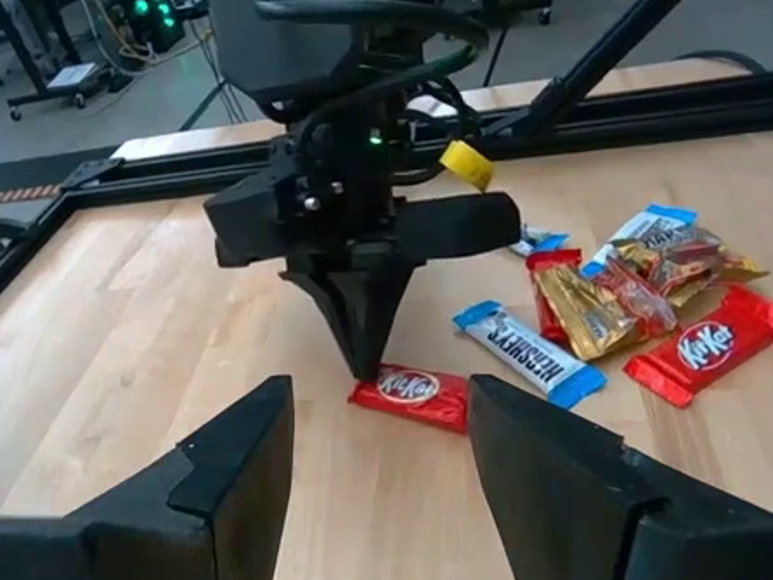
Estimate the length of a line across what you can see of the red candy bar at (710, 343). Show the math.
Real size ≈ 3.0 cm
Opposite edges: (696, 324), (730, 370)
Size in pixels = √((730 − 696)² + (370 − 324)²) = 57 px
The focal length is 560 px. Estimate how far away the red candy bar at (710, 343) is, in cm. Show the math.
Distance from the camera = focal length × real size ÷ size in pixels = 560 × 3.0 ÷ 57 = 29.5 cm
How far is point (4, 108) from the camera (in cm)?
451.0
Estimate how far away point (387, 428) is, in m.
0.33
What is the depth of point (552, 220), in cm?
44.3
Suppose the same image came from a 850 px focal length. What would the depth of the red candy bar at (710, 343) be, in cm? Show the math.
Distance from the camera = focal length × real size ÷ size in pixels = 850 × 3.0 ÷ 57 = 44.7 cm
